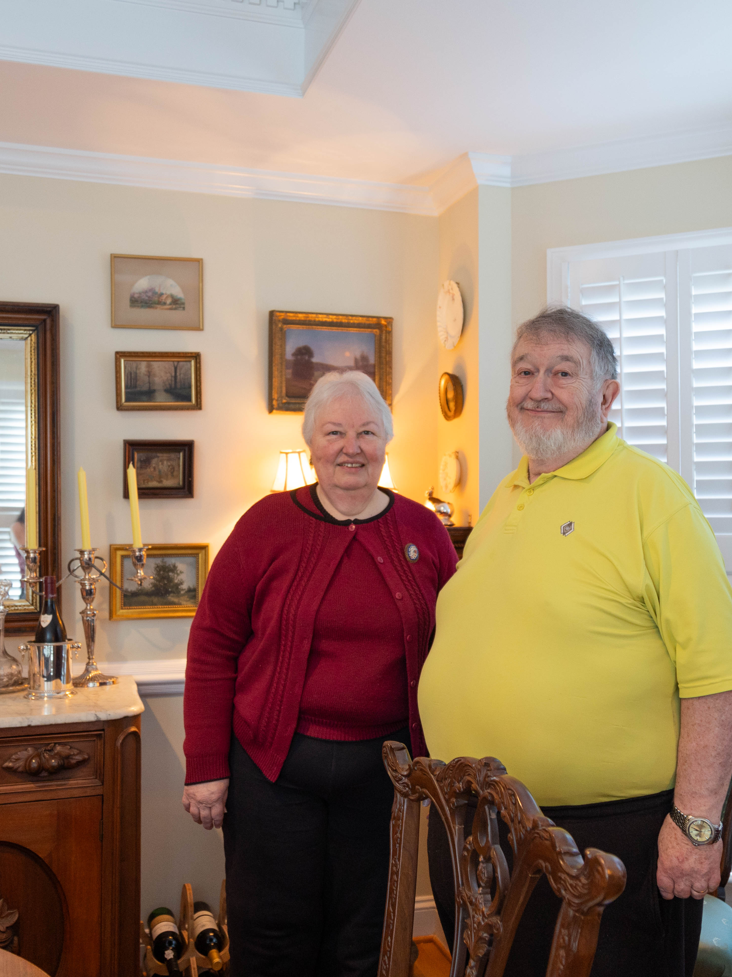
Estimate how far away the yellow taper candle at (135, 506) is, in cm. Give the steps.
Opposite edges: (130, 463), (138, 548)
Real size: about 26.1 cm
Apparent size = sqrt((138 - 130)^2 + (548 - 463)^2) = 85 px
Focal length: about 900 px
Distance from the camera = focal length * real size / apparent size = 900 * 26.1 / 85 = 276.4 cm
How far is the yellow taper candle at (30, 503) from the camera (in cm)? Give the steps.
Opposite edges: (31, 467), (31, 549)
Real size: about 25.1 cm
Apparent size = 549 - 467 = 82 px
Distance from the camera = focal length * real size / apparent size = 900 * 25.1 / 82 = 275.5 cm
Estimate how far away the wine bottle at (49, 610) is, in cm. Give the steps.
Opposite edges: (51, 575), (50, 643)
Real size: about 19.2 cm
Apparent size = sqrt((51 - 50)^2 + (643 - 575)^2) = 68 px
Distance from the camera = focal length * real size / apparent size = 900 * 19.2 / 68 = 254.1 cm
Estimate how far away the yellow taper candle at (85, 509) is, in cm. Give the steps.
Opposite edges: (80, 467), (86, 550)
Real size: about 24.8 cm
Apparent size = sqrt((86 - 80)^2 + (550 - 467)^2) = 83 px
Distance from the camera = focal length * real size / apparent size = 900 * 24.8 / 83 = 268.9 cm
